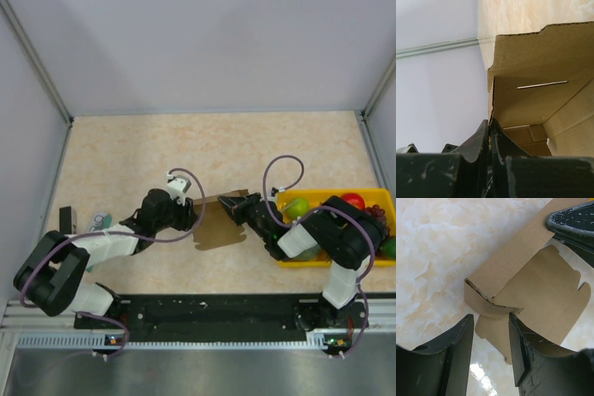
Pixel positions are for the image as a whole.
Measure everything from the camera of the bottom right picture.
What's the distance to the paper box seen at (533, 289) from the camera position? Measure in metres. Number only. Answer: 0.220
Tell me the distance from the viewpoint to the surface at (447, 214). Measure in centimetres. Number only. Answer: 20.0
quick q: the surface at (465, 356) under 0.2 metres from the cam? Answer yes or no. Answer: yes
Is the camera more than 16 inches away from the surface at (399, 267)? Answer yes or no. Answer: no
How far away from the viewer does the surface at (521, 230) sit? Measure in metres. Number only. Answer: 0.129
